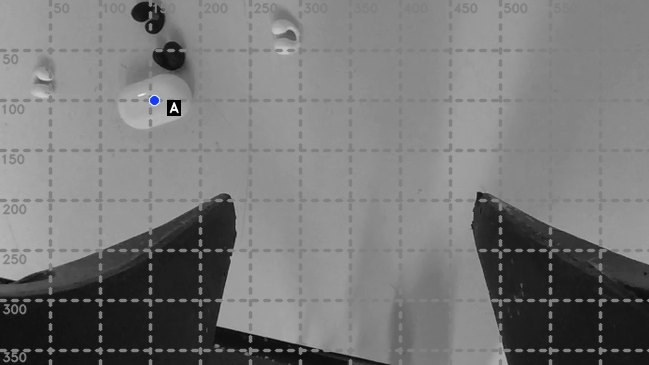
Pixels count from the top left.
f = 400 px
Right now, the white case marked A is 275mm from the gripper tips.
